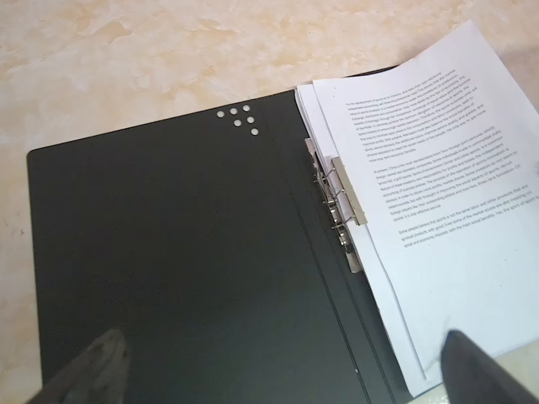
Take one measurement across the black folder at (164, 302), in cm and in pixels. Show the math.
True size ≈ 26.1 cm
Edge pixels: (39, 332), (346, 261)
Apparent size = √((346 − 39)² + (332 − 261)²) = 315 px
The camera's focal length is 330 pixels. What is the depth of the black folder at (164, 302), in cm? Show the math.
Depth = focal length × true size / apparent size = 330 × 26.1 / 315 = 27.3 cm
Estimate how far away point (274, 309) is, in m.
0.290
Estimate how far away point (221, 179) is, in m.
0.333
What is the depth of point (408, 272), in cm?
31.6
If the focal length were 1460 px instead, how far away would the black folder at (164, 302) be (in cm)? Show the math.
Depth = focal length × true size / apparent size = 1460 × 26.1 / 315 = 121.0 cm
